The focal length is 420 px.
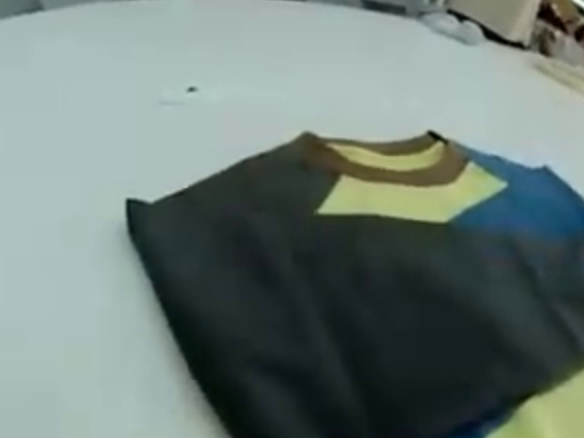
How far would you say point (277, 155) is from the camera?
0.261m

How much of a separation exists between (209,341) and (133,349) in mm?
30

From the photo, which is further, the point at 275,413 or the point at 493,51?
the point at 493,51

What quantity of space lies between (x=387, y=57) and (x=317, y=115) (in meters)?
0.296

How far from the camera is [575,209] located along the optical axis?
11.07 inches

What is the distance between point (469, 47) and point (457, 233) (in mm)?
847

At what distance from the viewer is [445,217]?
0.237m

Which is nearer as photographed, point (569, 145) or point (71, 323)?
point (71, 323)

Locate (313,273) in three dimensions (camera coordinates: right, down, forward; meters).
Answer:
(0.009, 0.023, 0.182)

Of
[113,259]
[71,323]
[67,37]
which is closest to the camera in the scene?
[71,323]

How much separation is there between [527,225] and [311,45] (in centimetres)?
40.1

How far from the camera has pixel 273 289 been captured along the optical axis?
17.1cm

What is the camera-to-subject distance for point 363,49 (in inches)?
22.83

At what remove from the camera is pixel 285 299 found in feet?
0.546

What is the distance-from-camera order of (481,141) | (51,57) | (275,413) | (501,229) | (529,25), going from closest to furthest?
(275,413)
(501,229)
(481,141)
(51,57)
(529,25)

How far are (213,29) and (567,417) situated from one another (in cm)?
58.9

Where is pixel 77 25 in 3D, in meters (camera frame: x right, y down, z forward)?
(-0.329, -0.315, 0.555)

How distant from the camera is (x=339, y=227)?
211mm

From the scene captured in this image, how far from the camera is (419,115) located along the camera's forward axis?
0.388 metres

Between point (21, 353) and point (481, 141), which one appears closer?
point (21, 353)

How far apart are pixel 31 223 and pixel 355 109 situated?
0.907ft

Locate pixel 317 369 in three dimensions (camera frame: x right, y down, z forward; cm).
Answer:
(0.9, 5.2, 14.0)

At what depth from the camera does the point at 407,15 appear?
2.264 m
